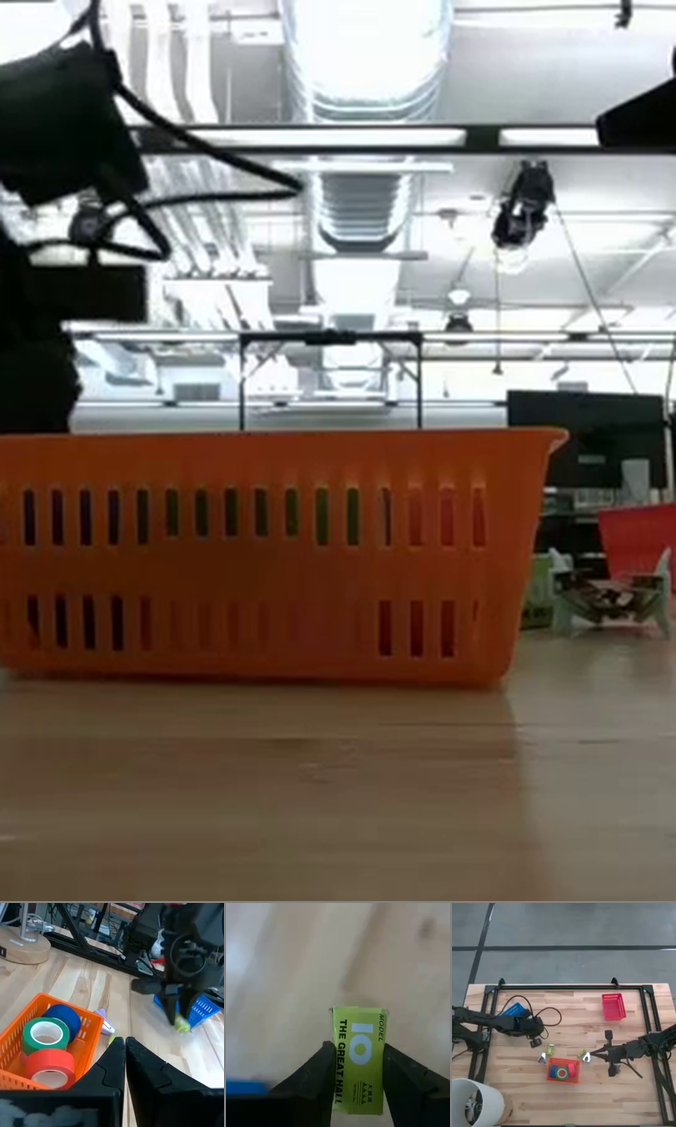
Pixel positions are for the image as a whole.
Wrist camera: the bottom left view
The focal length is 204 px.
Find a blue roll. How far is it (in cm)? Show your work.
Position in the image: (62, 1018)
Edges: (51, 1006), (78, 1033)
Apparent size = √((78 − 51)² + (1033 − 1006)²) = 38 px
Physical size ≈ 5.7 cm
Depth = focal length × physical size ÷ apparent size = 204 × 5.7 ÷ 38 = 30.6 cm
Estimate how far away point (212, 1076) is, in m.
0.396
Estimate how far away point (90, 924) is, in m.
2.862
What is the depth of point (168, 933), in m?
0.339
